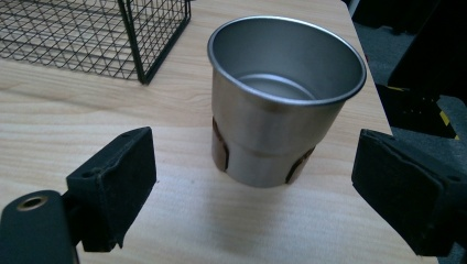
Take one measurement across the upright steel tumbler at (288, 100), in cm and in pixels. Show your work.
True size ≈ 10.2 cm
Opposite edges: (284, 18), (292, 181)
Apparent size = √((292 - 284)² + (181 - 18)²) = 163 px
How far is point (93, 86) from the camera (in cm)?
21.3
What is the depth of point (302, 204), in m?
0.157
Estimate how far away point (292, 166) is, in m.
0.147
